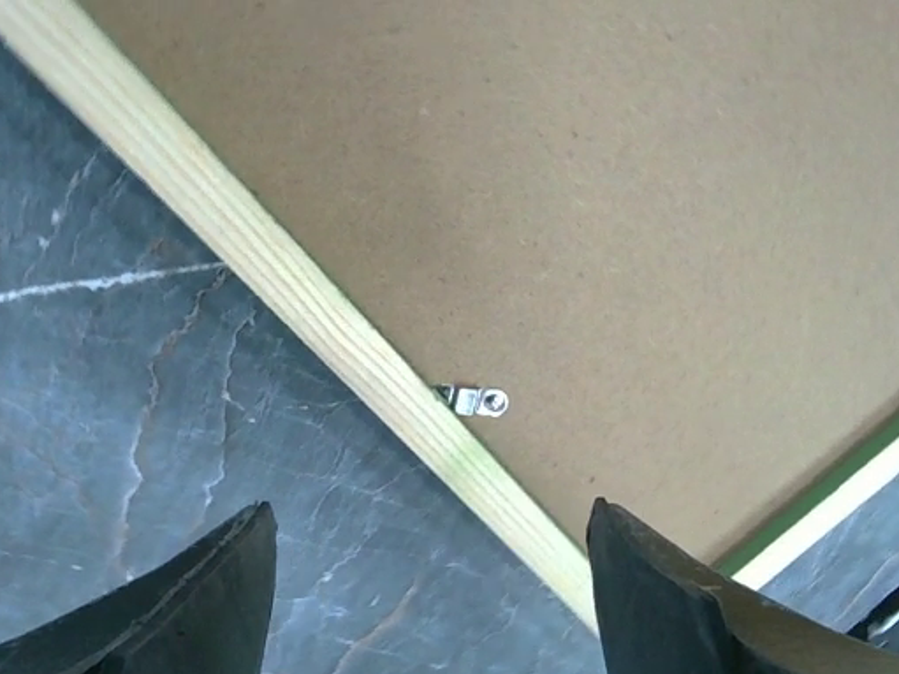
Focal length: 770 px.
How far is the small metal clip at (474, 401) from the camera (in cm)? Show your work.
Actual size: about 1.9 cm
Edge pixels: (444, 399), (508, 404)
Size in pixels = sqrt((508 - 444)^2 + (404 - 399)^2) = 64 px
Depth = focal length * actual size / size in pixels = 770 * 1.9 / 64 = 22.9 cm
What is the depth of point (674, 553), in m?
0.117
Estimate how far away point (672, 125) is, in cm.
20.0
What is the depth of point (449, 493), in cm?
24.3
